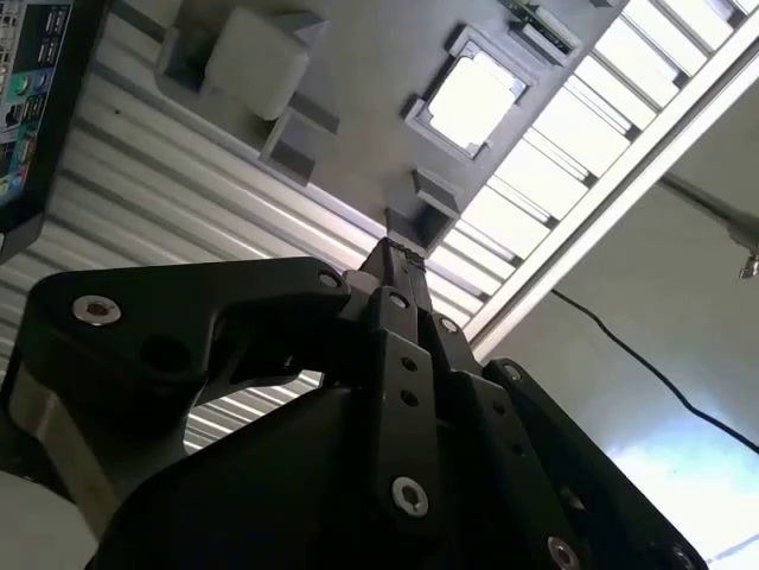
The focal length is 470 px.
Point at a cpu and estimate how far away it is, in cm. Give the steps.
Position in the image: (474, 97)
Opposite edges: (445, 80), (500, 121)
Size in the image = √((500 - 445)² + (121 - 80)²) = 69 px
Actual size ≈ 4.3 cm
Depth = focal length × actual size / size in the image = 470 × 4.3 / 69 = 29.3 cm
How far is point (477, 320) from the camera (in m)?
0.398
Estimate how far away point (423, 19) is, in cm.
27.6
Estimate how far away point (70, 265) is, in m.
0.365
